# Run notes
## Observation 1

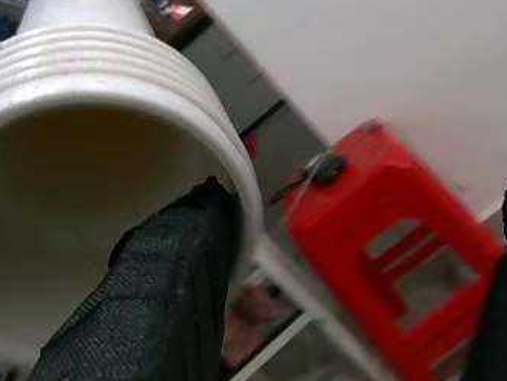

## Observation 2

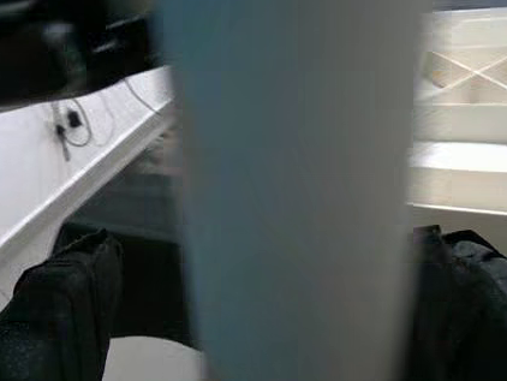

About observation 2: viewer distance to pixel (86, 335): 0.08 meters
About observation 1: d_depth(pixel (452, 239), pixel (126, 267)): 1.05 meters
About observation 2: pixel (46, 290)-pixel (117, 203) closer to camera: pixel (46, 290)
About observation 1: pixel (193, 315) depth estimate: 0.08 meters
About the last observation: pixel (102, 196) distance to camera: 0.50 meters
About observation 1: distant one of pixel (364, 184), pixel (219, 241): pixel (364, 184)
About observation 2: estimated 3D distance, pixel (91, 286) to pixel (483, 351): 0.07 meters
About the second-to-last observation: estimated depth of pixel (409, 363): 1.20 meters
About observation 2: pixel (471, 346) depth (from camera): 0.08 meters
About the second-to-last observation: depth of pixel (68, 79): 0.09 meters
